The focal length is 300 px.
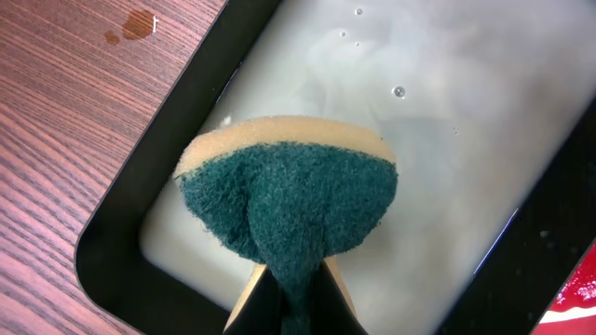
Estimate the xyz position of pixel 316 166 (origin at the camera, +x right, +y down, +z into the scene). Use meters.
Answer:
(0.004, -0.001, 0.075)

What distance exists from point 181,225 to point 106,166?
53 mm

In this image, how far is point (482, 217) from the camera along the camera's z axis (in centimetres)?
16.7

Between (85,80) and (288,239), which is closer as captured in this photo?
(288,239)

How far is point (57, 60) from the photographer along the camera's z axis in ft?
0.537

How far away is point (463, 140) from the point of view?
0.545ft

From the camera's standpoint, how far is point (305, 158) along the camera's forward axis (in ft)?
0.245

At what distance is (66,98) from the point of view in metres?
0.164

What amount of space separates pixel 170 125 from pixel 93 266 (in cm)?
7.1

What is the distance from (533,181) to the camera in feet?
0.546

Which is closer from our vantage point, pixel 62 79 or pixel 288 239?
pixel 288 239

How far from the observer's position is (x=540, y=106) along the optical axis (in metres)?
0.166

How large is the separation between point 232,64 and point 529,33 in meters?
0.162

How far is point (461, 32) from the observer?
16.4 cm

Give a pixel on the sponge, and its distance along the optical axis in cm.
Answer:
(290, 199), 7.4 cm

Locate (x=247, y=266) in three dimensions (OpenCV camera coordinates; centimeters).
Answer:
(-2.9, 5.4, 16.7)

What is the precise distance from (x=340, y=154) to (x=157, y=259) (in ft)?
0.442
